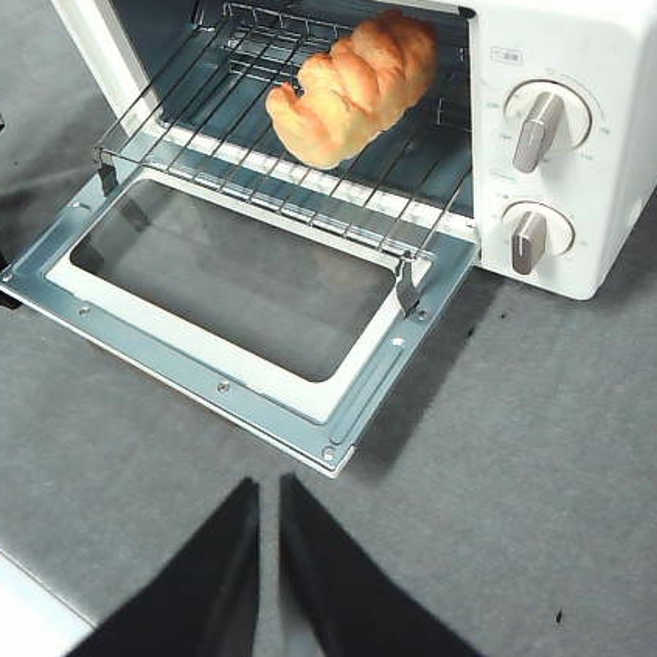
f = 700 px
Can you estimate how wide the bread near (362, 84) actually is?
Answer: I'd estimate 2.2 inches.
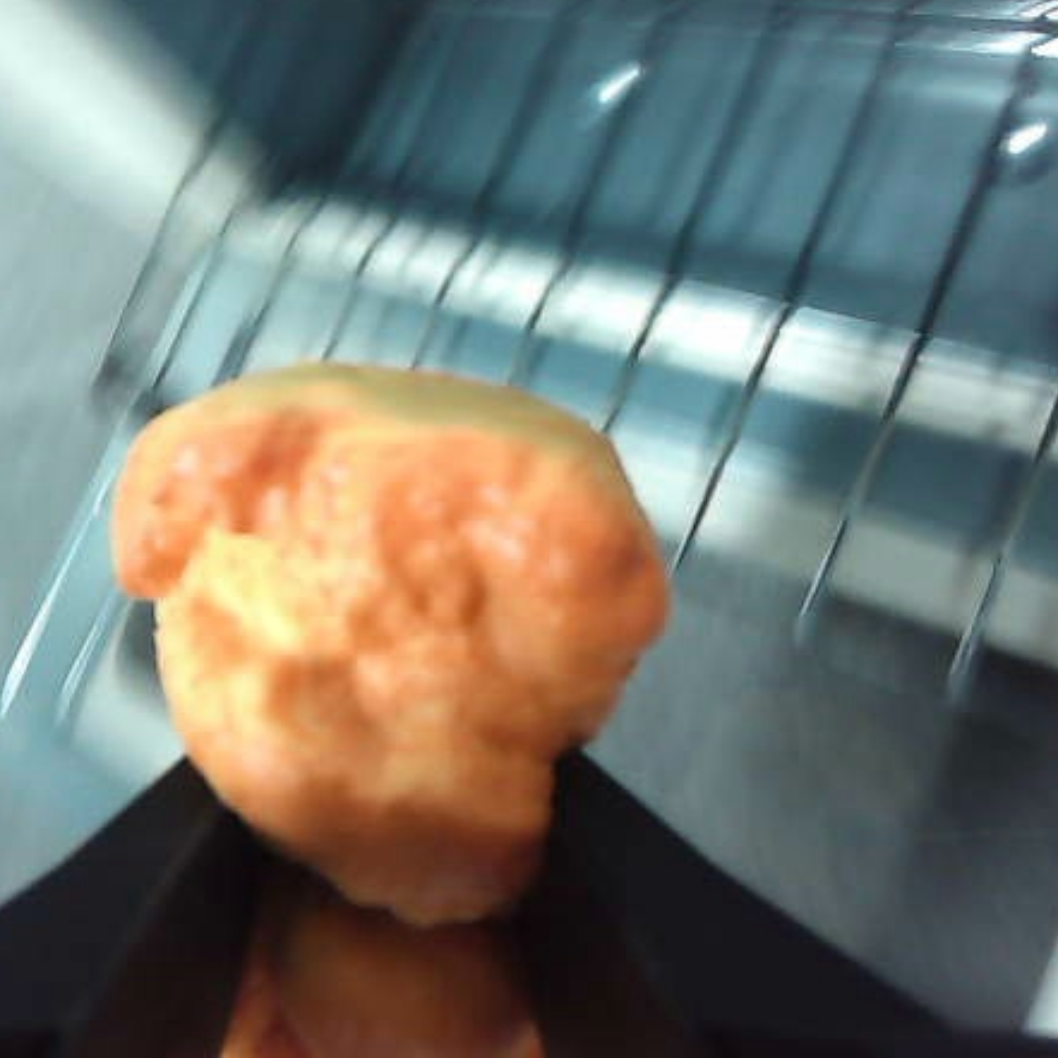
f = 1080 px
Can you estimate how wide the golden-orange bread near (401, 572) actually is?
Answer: I'd estimate 1.8 inches.
